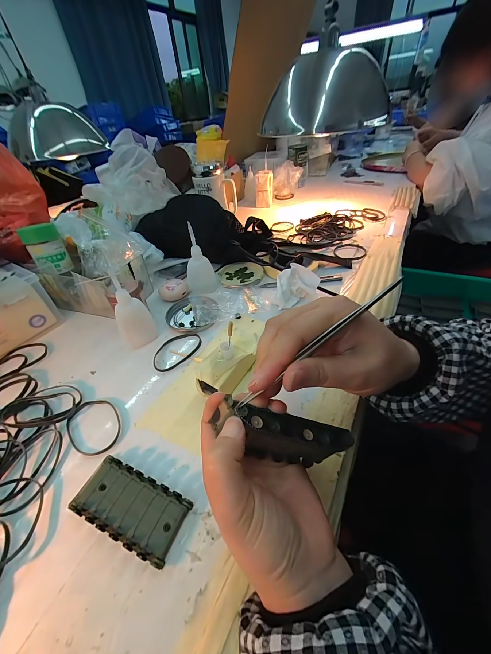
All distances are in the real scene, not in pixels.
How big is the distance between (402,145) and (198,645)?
7.708ft

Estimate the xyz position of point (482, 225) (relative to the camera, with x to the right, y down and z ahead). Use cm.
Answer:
(73.9, -31.7, 78.3)

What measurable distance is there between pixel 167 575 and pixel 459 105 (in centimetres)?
194.8

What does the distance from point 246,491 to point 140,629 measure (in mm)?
124

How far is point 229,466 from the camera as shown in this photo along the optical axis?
0.13 metres

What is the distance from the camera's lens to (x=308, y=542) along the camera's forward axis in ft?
0.47

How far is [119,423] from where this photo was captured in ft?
0.86

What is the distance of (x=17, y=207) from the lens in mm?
395

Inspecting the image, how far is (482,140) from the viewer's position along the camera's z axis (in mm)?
655

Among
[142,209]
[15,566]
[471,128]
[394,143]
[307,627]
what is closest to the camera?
[307,627]

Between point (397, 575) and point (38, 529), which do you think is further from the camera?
point (38, 529)

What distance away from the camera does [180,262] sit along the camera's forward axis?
0.50m

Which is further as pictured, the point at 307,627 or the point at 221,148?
the point at 221,148

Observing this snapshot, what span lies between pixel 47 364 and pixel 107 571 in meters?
0.26

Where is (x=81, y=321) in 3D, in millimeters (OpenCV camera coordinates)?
(-264, -9, 404)

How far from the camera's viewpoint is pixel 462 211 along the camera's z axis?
0.79 meters

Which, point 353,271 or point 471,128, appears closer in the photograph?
point 353,271

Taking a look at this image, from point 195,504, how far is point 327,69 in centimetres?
73.9

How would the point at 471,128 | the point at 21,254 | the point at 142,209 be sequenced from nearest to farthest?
the point at 21,254, the point at 142,209, the point at 471,128

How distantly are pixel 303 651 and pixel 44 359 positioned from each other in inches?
15.37

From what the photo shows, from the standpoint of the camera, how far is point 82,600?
0.17m

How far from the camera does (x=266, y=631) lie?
4.80 inches

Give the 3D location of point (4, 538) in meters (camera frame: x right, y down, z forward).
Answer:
(-0.190, 0.166, 0.197)
